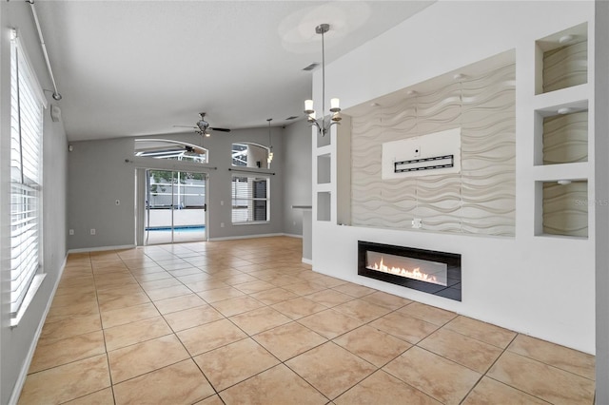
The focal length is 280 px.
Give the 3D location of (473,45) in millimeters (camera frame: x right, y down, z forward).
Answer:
(1649, -1537, 2758)

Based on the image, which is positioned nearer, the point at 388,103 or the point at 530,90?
the point at 530,90

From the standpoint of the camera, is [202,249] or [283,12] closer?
[283,12]

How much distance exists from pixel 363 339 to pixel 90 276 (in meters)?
4.32

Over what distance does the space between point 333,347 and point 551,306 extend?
1765 mm

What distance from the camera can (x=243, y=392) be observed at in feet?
5.40

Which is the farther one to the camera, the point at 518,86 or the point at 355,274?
the point at 355,274

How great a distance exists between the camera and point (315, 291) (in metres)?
3.54

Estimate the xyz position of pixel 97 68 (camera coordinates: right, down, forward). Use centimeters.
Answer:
(-243, -157, 332)

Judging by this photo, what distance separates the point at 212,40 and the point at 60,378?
3246 mm

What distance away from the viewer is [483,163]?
9.90ft

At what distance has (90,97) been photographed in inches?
163

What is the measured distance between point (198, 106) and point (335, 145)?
9.77ft

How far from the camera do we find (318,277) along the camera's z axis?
423 centimetres

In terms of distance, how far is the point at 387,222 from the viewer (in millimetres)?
3891

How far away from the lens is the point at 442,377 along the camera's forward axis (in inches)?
70.1

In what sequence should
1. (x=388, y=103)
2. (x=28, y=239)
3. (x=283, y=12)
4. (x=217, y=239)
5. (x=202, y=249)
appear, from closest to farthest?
1. (x=28, y=239)
2. (x=283, y=12)
3. (x=388, y=103)
4. (x=202, y=249)
5. (x=217, y=239)

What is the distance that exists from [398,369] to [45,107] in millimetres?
4141

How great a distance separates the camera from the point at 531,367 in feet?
6.25

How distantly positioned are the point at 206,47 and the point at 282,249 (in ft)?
15.6

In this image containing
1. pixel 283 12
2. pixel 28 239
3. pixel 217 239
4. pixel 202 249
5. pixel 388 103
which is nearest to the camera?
pixel 28 239

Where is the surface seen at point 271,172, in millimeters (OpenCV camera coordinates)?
(-1145, -1045, 9852)

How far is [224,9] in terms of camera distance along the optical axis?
8.71 feet
